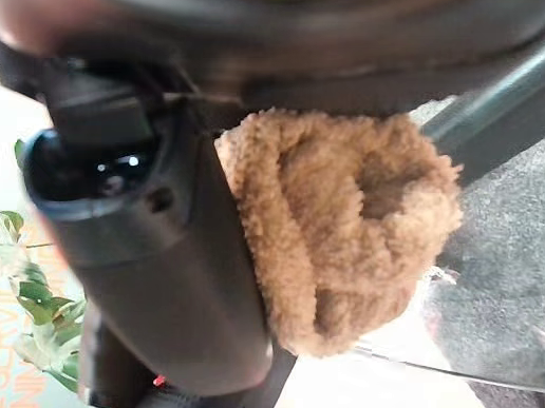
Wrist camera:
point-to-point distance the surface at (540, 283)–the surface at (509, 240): 1.5in
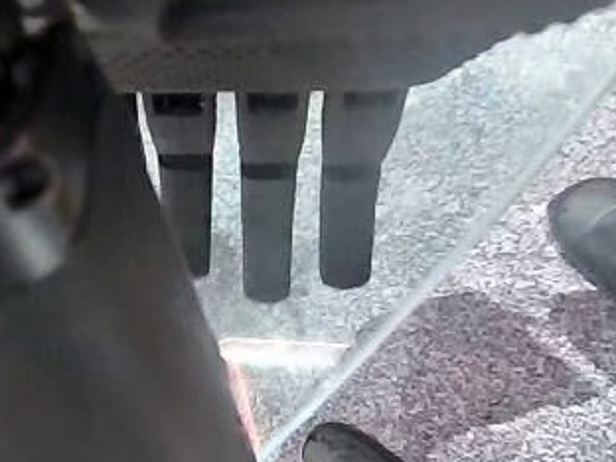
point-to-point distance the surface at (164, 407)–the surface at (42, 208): 1.2in
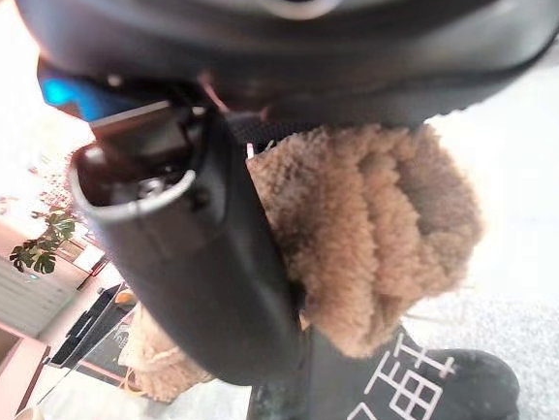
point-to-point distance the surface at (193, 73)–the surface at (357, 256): 2.2in
